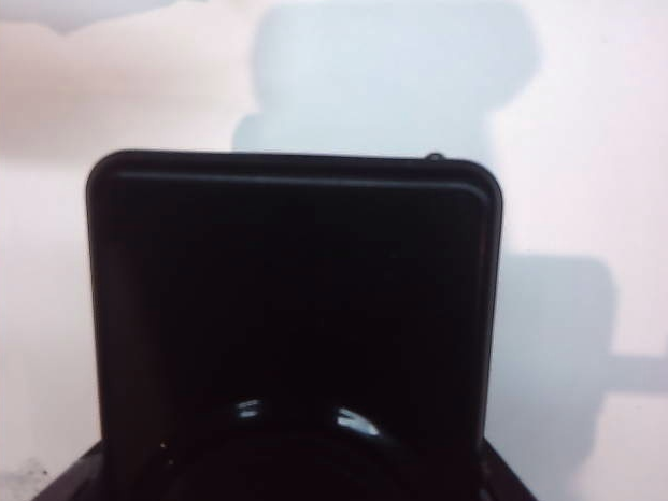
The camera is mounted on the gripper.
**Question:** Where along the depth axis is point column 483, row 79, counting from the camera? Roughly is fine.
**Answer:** 6 inches

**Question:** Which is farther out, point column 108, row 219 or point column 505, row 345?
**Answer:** point column 505, row 345

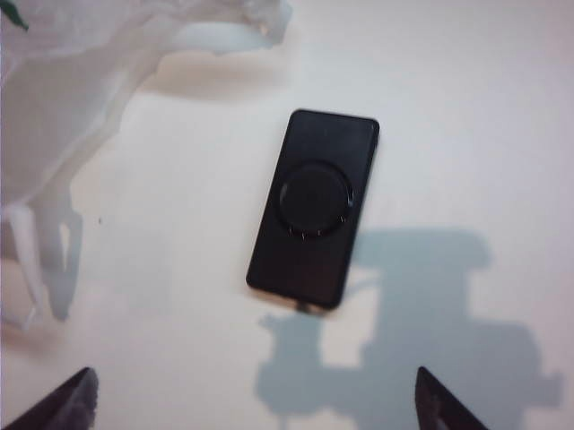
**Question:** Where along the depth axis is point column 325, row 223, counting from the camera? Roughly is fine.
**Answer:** 11 inches

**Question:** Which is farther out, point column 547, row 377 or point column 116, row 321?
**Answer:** point column 116, row 321

